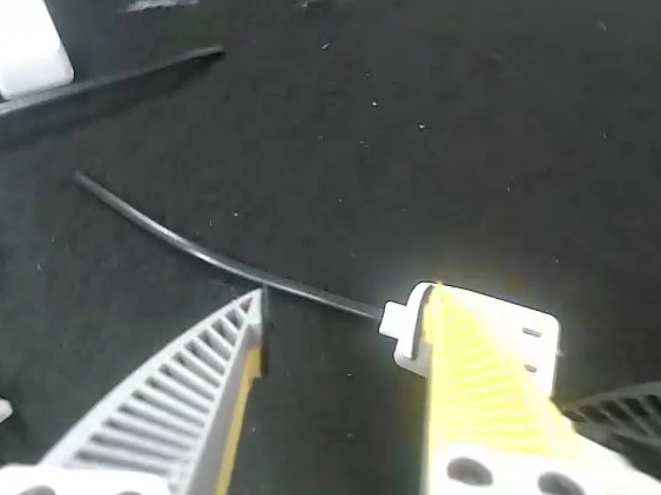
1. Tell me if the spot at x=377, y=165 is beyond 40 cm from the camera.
no
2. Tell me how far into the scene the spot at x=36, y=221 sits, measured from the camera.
Looks like 20.0 cm.
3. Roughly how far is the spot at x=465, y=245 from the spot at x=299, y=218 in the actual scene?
6.6 cm
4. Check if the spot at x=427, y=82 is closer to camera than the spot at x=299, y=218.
no
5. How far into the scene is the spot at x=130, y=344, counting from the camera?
Approximately 18.3 cm.
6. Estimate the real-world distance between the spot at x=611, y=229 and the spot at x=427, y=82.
Looks like 10.3 cm.
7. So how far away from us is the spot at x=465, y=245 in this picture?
Approximately 21.2 cm.
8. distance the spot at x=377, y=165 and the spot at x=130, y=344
That's roughly 11.9 cm.
